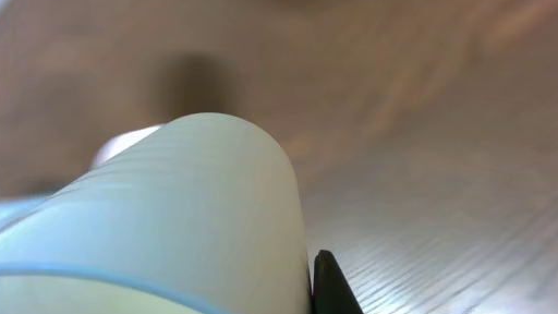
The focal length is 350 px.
[request] Nearer to camera: the point at (106, 28), or the point at (461, 7)?
[reply] the point at (461, 7)
[request] Is the point at (75, 105) nearer than 30 centimeters to the camera or not? Reply YES or NO.
[reply] NO
[request] Which is the more distant of the point at (13, 53) and the point at (377, 112)?
[reply] the point at (13, 53)
[request] So how far is the point at (13, 53) from the point at (368, 38)? (in cm)
[reply] 38.6 centimeters
[request] What is the distance between the camera and the point at (517, 183)? (in cm)
[reply] 26.0 centimeters
[request] How far does the camera sit from the point at (368, 38)? (in cm)
[reply] 28.3 centimeters
